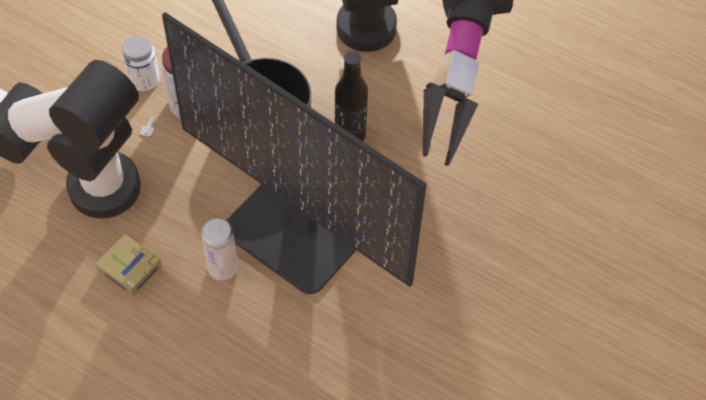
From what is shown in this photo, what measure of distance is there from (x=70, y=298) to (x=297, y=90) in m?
0.578

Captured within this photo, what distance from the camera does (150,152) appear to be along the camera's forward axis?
2.186 metres

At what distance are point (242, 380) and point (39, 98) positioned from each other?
0.586 metres

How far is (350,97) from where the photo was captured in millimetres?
2076

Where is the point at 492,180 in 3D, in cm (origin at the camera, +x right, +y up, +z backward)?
(25.9, 3.6, -216.9)

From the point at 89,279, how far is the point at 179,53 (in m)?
0.447

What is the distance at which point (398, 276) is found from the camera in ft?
6.346

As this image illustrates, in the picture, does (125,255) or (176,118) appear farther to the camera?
(176,118)

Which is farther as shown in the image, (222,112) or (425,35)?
(425,35)

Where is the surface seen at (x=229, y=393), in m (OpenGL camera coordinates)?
(-0.205, -0.321, -1.940)

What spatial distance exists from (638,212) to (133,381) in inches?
37.45

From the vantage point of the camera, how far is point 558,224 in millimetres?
2122

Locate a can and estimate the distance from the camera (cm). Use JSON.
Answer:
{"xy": [220, 248], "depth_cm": 194.8}

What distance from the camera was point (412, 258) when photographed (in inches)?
73.03

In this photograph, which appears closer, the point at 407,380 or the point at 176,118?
the point at 407,380

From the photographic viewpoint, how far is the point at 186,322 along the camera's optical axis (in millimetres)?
2005

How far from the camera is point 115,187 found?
82.28 inches

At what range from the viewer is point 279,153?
6.238 feet

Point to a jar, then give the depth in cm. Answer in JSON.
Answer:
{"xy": [141, 62], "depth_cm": 218.4}
